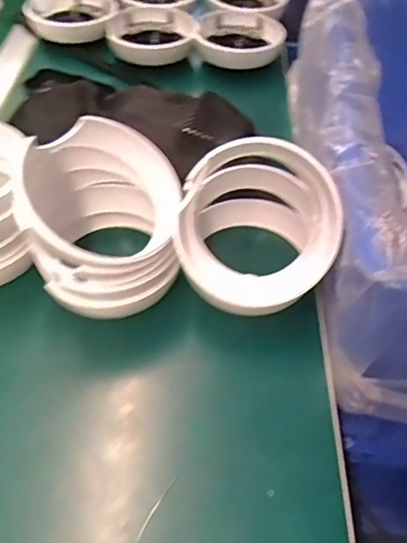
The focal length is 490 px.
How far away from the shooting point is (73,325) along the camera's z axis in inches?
16.47

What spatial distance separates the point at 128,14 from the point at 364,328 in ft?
1.845

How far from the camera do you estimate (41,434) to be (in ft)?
1.309

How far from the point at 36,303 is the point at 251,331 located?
0.184 meters

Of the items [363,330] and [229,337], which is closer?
[363,330]

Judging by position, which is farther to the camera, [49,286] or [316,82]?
[316,82]

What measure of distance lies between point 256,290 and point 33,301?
19.0cm

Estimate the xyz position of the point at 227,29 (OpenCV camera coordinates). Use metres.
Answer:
(0.034, -0.332, 0.674)

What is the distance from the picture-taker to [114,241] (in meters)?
0.448

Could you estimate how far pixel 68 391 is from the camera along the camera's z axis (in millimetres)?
411

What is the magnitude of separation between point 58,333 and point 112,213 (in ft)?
0.381

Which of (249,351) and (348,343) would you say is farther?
(249,351)

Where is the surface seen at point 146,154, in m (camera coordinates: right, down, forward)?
(-0.044, -0.090, 0.379)

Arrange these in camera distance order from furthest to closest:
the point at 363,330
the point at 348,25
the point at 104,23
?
the point at 104,23 → the point at 348,25 → the point at 363,330

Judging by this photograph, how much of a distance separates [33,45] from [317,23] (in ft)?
1.362

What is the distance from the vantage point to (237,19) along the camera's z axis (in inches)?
26.53

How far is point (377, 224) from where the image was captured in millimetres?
287

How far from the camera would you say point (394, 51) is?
669 mm

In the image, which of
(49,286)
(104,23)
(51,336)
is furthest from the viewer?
(104,23)

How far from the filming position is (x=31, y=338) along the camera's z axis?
1.359 ft

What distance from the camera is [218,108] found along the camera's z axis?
0.491 m

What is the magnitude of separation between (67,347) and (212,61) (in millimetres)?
426

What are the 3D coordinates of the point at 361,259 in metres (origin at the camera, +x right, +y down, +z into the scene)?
(0.093, -0.007, 0.286)
